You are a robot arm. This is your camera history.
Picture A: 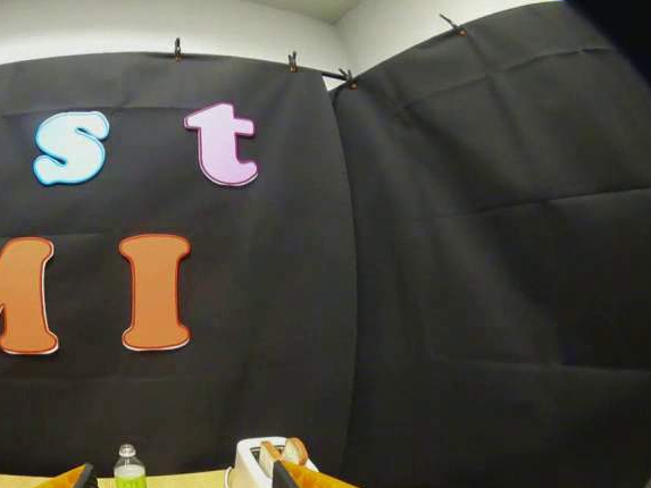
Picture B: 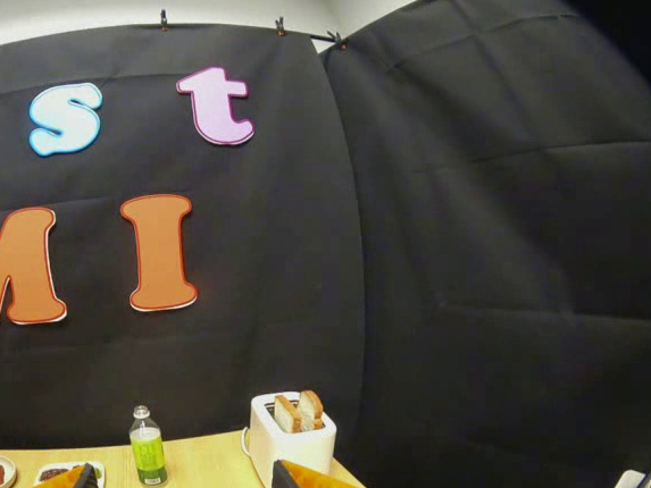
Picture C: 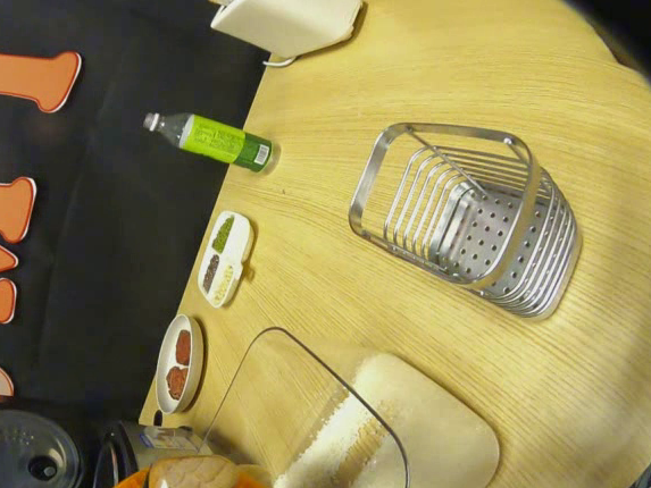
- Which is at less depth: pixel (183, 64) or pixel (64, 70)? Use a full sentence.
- For pixel (183, 64) versus pixel (64, 70), closer to the camera is pixel (64, 70).
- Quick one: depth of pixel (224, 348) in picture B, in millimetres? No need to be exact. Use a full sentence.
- Along the camera's viewing axis, pixel (224, 348) in picture B is 835 mm out.
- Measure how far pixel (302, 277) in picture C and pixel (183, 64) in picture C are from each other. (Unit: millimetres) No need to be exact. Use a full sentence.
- Going straight from pixel (302, 277) in picture C to pixel (183, 64) in picture C covers 581 mm.
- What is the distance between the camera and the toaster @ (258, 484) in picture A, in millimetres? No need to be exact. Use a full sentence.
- The depth at the toaster @ (258, 484) in picture A is 467 mm.
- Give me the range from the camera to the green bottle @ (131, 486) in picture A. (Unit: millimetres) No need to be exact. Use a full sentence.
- The green bottle @ (131, 486) in picture A sits 447 mm from the camera.
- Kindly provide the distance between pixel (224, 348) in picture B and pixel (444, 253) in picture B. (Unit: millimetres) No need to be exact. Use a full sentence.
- The straight-line distance between pixel (224, 348) in picture B and pixel (444, 253) in picture B is 607 mm.
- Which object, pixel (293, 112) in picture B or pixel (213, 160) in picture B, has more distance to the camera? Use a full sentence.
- As for pixel (293, 112) in picture B and pixel (213, 160) in picture B, the farther away is pixel (293, 112) in picture B.
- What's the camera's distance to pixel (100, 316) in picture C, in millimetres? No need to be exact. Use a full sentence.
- Looking through the camera, pixel (100, 316) in picture C is about 711 mm away.
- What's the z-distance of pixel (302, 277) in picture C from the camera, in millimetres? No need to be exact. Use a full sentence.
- The z-distance from the camera to pixel (302, 277) in picture C is 411 mm.
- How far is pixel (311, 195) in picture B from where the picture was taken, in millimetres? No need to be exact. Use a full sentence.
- From where the picture was taken, pixel (311, 195) in picture B is about 989 mm away.
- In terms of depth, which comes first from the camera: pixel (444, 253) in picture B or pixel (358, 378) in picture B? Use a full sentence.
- Of pixel (444, 253) in picture B and pixel (358, 378) in picture B, the shallower in depth is pixel (444, 253) in picture B.
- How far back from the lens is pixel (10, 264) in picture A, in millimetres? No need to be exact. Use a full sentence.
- The distance between the lens and pixel (10, 264) in picture A is 599 mm.
